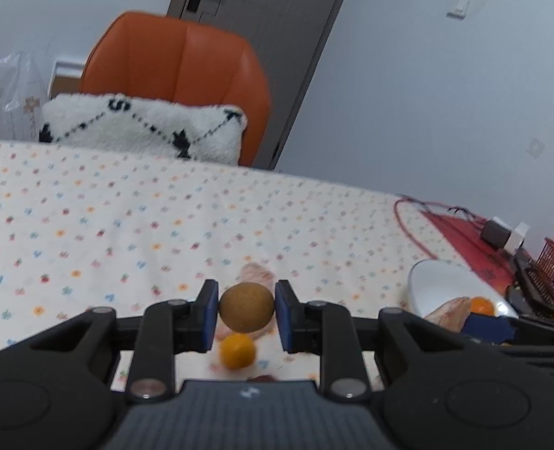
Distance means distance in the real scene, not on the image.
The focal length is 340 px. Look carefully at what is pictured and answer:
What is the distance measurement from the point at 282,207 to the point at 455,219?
463mm

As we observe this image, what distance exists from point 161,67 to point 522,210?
1.079 m

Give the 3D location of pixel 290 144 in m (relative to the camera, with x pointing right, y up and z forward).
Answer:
(0.086, 0.484, 2.028)

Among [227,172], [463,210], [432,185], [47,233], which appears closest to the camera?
[47,233]

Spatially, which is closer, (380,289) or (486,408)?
(486,408)

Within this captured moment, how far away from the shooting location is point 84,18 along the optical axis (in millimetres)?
1219

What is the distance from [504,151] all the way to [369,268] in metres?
0.829

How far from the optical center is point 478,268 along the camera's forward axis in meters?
0.534

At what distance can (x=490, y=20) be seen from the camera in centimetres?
87.0

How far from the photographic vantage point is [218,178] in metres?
0.436

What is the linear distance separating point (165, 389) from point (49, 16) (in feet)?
5.955

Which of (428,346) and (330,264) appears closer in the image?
(428,346)

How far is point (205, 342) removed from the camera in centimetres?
10.2

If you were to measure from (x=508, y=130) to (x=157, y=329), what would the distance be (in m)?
1.144

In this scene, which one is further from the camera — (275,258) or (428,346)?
(275,258)

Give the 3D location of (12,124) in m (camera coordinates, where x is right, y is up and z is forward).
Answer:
(-1.135, 0.422, 1.101)

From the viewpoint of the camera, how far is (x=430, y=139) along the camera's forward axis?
3.783ft

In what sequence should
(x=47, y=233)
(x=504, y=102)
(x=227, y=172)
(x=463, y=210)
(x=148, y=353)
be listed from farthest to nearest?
(x=504, y=102) > (x=463, y=210) > (x=227, y=172) > (x=47, y=233) > (x=148, y=353)

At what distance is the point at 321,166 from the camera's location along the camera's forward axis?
5.715 feet

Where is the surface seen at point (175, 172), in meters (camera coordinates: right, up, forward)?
(-0.125, 0.064, 0.407)

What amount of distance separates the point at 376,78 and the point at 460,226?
39.09 inches

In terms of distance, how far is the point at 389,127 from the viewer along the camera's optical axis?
134.4cm

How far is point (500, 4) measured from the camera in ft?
2.681
